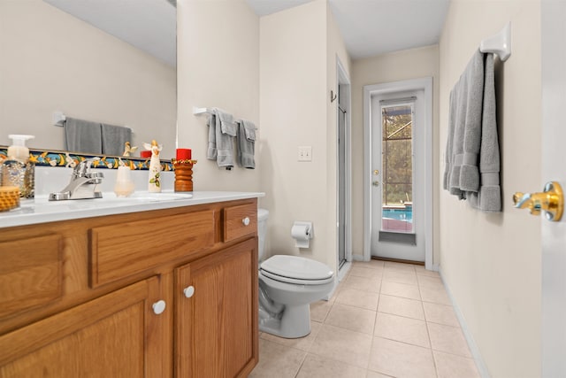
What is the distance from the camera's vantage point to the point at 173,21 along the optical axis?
1.49 m

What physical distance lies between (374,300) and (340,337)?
0.63 metres

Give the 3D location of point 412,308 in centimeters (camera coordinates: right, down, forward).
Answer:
(97, 90, 201)

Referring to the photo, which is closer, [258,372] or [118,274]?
[118,274]

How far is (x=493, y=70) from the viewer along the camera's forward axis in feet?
3.61

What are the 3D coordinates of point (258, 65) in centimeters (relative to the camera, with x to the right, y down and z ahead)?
(-21, -105, 228)

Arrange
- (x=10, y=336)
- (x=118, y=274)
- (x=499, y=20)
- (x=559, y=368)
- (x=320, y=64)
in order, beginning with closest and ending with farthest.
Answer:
(x=559, y=368), (x=10, y=336), (x=118, y=274), (x=499, y=20), (x=320, y=64)

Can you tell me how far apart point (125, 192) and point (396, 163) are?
2.80 m

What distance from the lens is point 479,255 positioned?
1.37 meters

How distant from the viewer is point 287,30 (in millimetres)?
2184

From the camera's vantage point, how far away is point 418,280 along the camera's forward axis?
8.38 ft

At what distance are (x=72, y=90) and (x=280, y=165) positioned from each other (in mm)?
1434

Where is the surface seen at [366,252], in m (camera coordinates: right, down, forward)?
(0.97, 0.74, 3.11)

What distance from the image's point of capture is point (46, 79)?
958 mm

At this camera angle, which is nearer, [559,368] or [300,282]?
[559,368]

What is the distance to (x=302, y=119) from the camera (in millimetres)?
2123

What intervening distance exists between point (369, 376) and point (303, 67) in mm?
2066

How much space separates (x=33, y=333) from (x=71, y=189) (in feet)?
1.69

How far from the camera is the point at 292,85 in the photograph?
2172mm

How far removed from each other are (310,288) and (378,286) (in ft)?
3.88

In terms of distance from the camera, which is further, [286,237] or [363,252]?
[363,252]

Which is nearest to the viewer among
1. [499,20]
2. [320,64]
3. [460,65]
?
[499,20]

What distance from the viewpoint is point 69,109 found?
3.35 ft
